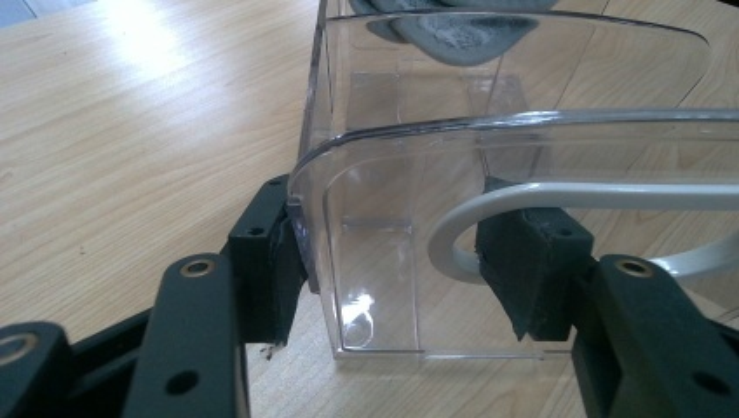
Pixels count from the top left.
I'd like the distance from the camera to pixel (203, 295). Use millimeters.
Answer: Roughly 68 mm
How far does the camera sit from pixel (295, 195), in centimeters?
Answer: Roughly 8.9 cm
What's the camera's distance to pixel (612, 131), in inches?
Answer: Roughly 3.2 in
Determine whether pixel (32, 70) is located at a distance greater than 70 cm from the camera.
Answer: No
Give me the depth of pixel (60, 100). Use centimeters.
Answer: Roughly 28.7 cm
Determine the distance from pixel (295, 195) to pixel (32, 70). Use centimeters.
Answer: Roughly 35.7 cm
